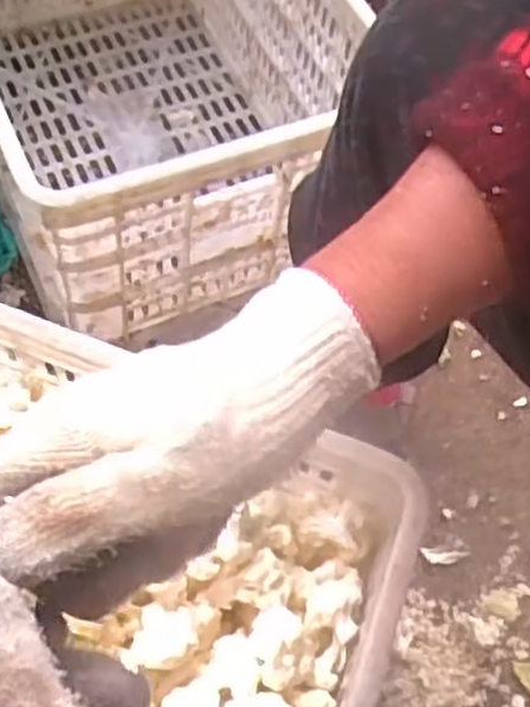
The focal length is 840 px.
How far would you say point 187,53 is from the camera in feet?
3.521

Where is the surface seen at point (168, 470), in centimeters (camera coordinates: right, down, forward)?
(-3.0, 3.6, 26.3)

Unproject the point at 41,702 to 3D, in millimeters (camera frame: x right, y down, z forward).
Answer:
(-61, 95, 234)

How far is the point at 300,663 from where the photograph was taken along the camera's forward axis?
1.663ft

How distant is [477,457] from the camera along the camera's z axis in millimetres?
836

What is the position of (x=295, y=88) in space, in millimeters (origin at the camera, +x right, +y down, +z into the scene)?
(34, -298, 926)

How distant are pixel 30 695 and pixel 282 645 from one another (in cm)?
29.5

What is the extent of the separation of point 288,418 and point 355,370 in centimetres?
3.1

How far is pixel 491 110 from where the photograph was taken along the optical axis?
294 mm

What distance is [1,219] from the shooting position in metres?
0.870

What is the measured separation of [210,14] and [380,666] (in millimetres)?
865

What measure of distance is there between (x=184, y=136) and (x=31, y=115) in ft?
0.615

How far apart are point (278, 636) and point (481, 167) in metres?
0.327

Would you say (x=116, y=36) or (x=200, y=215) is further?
(x=116, y=36)

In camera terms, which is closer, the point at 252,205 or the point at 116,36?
the point at 252,205

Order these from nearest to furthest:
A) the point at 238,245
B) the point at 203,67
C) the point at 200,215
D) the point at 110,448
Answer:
the point at 110,448, the point at 200,215, the point at 238,245, the point at 203,67

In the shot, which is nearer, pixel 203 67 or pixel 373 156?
pixel 373 156

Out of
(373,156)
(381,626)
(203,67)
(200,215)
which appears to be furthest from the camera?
(203,67)

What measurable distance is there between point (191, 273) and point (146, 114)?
1.013 ft

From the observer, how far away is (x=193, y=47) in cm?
108.2

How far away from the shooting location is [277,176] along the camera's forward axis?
729 mm

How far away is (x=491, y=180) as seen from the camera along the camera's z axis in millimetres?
291

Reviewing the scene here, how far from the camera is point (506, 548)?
30.65 inches
